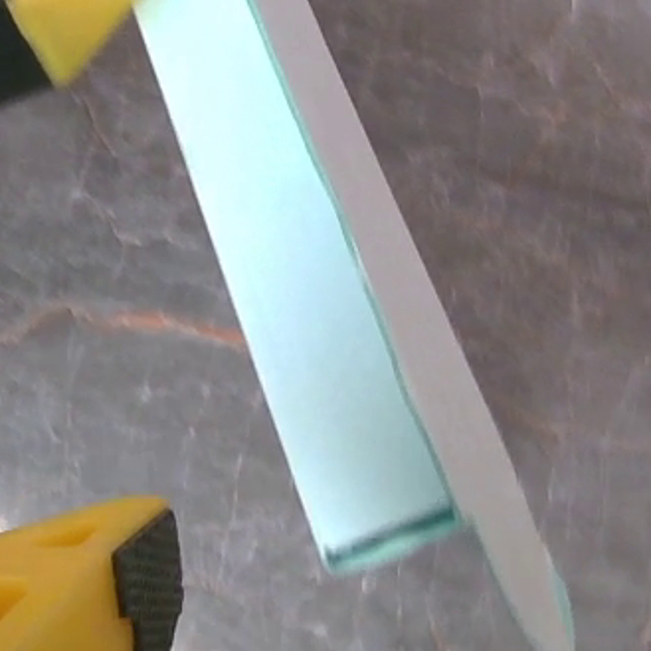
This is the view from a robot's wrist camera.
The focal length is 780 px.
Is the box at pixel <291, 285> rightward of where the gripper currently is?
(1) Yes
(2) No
2

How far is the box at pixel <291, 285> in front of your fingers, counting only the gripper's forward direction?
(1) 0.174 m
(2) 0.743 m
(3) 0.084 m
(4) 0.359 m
3

